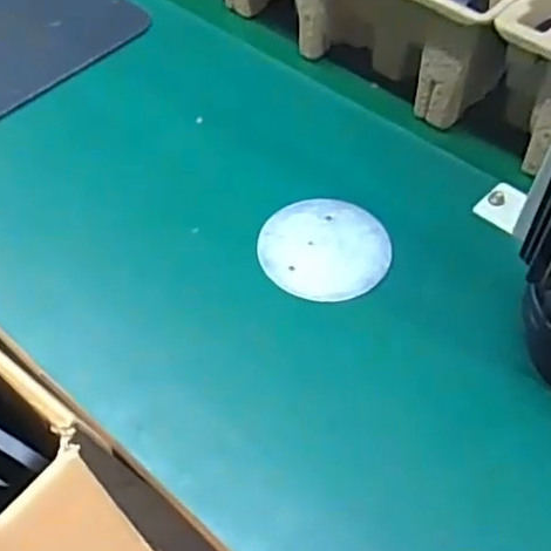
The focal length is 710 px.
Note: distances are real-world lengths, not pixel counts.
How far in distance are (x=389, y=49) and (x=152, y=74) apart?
0.671 ft

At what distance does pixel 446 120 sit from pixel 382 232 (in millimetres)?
140

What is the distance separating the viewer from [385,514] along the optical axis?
1.383 feet

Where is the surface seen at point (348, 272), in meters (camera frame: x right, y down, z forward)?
(0.051, -0.001, 0.514)

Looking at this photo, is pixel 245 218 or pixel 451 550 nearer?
pixel 451 550

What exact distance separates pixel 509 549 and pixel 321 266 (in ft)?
0.72

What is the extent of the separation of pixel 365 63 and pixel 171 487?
43.0 centimetres

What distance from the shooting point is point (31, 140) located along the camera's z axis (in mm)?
596

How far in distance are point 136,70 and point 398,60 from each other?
0.23 meters

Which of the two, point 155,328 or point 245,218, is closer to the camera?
point 155,328

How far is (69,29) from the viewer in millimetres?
679

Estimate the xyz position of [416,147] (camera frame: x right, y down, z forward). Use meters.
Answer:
(0.112, -0.101, 0.607)

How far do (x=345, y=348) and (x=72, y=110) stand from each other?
322 mm

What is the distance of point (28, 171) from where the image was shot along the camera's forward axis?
578 millimetres

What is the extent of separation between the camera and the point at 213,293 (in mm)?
505

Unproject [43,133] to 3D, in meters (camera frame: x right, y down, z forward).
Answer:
(-0.196, -0.119, 0.601)

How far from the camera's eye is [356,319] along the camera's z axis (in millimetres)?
494

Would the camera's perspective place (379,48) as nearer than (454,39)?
No

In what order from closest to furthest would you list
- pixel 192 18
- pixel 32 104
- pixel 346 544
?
1. pixel 346 544
2. pixel 32 104
3. pixel 192 18

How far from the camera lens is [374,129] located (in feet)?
2.02

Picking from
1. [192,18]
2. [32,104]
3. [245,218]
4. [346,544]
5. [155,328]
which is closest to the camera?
[346,544]

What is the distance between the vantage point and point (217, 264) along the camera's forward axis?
0.52m

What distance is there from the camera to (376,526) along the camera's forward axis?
416 millimetres
